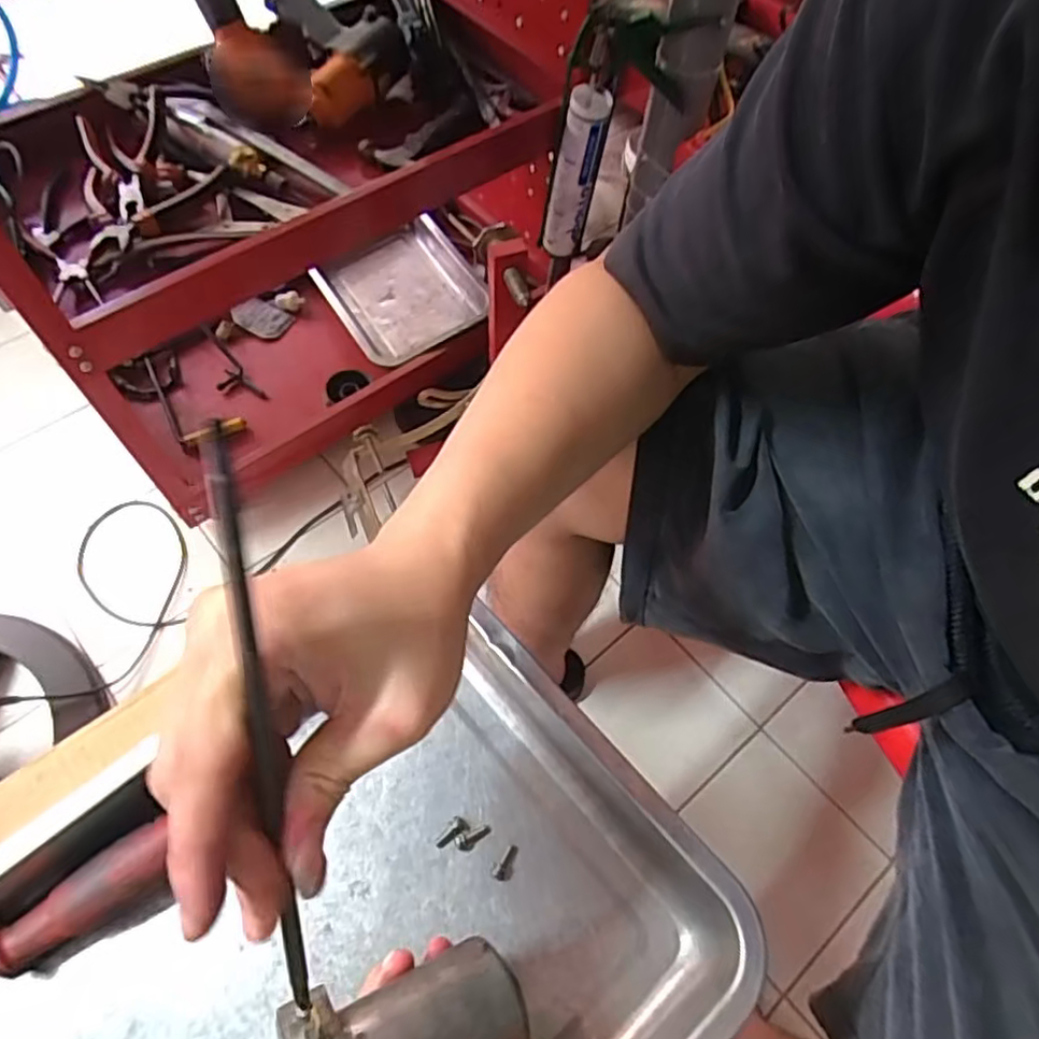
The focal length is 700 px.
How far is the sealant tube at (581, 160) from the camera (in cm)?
90.3
